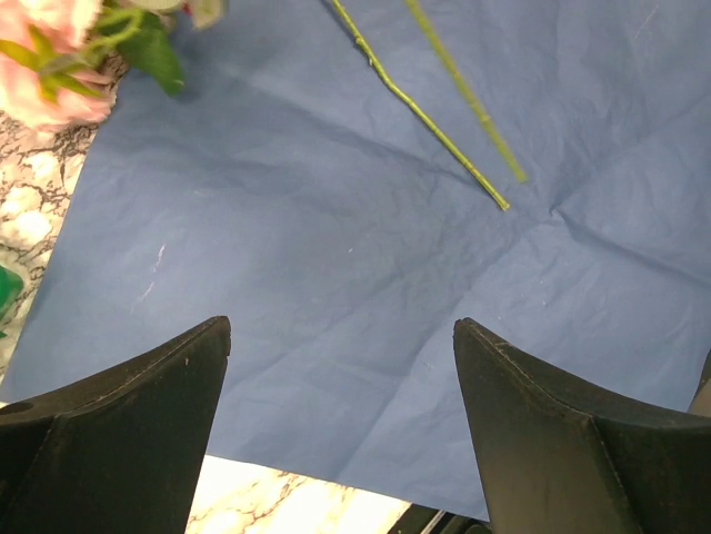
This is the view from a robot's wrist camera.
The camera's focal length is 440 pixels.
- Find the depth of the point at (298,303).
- 0.339 m
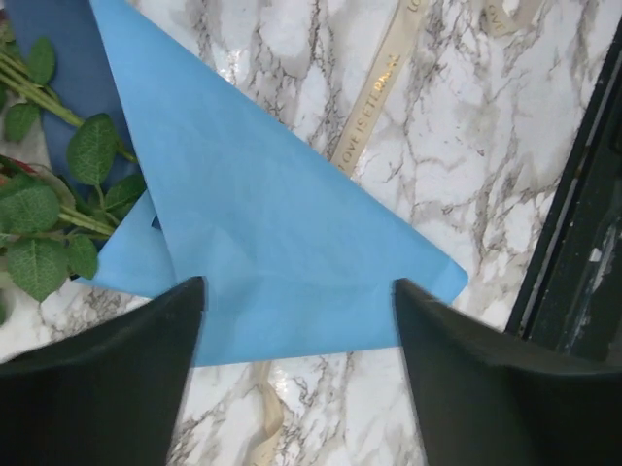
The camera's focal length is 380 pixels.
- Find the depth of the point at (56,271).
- 0.241 m
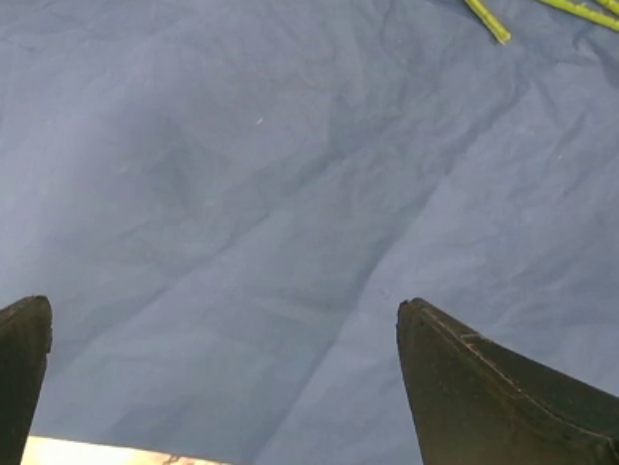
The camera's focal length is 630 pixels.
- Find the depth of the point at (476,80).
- 0.344 m
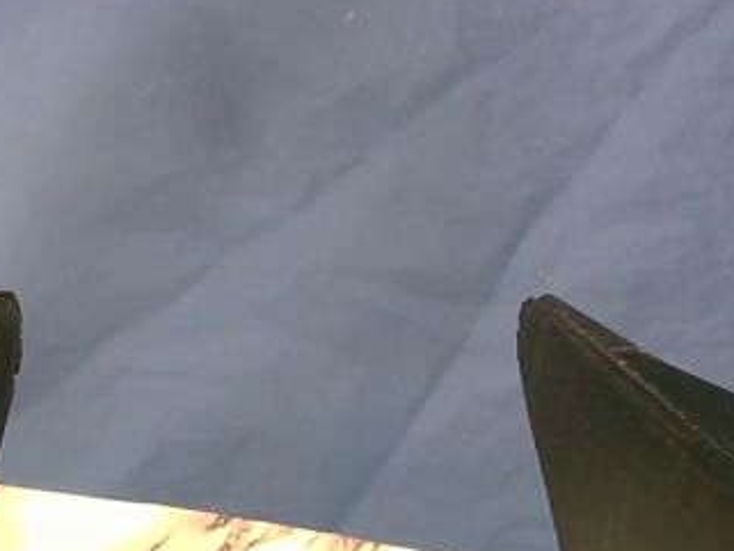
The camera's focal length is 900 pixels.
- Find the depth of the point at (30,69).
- 0.273 m
